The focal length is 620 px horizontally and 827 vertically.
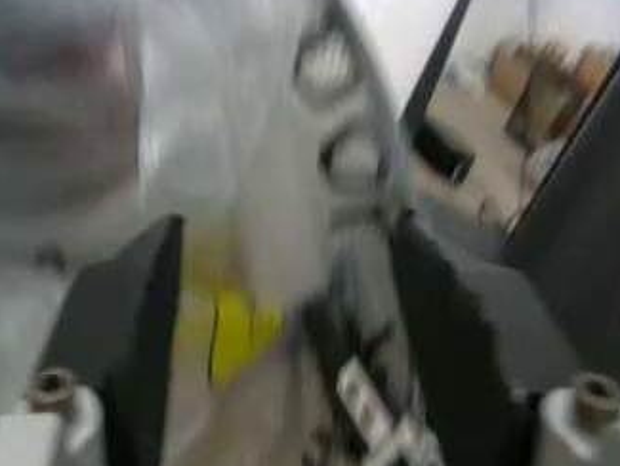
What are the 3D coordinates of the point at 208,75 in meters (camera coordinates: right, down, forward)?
(-0.033, -0.038, 0.202)

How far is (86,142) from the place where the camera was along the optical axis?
0.172 metres

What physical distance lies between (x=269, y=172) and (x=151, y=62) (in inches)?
2.64

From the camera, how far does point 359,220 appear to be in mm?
266

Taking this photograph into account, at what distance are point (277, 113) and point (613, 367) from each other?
58.7 cm

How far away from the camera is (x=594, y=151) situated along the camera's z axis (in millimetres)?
716

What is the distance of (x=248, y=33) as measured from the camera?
0.691ft

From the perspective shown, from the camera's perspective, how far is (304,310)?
28.2 centimetres

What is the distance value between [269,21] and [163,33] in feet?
0.141

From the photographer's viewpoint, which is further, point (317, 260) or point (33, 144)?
point (317, 260)

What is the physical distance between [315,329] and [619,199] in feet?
1.678

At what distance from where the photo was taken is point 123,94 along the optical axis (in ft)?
0.585

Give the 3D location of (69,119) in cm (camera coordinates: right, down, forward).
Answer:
(-6.7, -2.4, 16.8)

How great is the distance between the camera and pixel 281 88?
8.92 inches

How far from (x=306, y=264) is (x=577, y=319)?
523mm

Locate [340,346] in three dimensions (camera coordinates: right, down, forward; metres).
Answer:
(0.013, 0.038, 0.279)

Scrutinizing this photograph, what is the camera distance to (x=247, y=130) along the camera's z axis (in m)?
0.222

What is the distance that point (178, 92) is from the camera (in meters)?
0.194

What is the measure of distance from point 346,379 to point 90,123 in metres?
0.144
